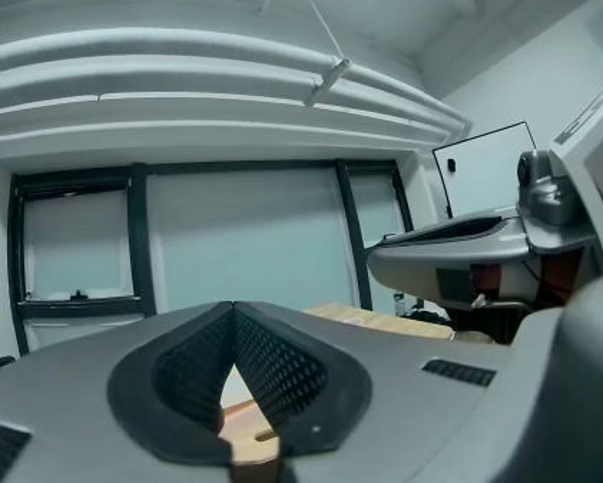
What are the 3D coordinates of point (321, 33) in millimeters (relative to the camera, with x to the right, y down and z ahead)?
(354, -2010, 1592)

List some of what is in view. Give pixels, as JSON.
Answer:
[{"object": "desk run black-framed glass panels", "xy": [242, 235]}]

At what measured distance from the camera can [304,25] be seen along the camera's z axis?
148.3 cm

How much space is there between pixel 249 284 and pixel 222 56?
53.97 inches

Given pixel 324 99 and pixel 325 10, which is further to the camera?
pixel 325 10

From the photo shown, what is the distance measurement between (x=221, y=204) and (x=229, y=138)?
18.93 inches

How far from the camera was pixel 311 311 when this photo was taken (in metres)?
1.27

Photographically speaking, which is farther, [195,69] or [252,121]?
[252,121]

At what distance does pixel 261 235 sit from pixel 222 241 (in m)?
0.29

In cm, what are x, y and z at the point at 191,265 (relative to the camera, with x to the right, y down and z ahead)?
(-70.0, 18.2, 128.6)

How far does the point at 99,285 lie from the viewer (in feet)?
3.14

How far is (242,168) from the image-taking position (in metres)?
1.48

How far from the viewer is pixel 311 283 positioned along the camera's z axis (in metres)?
1.75

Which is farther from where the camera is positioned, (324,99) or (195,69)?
(324,99)

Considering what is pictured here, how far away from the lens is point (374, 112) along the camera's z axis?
1541 millimetres

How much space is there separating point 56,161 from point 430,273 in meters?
1.56

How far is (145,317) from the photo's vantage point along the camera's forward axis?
1047 millimetres

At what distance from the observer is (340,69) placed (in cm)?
92.1
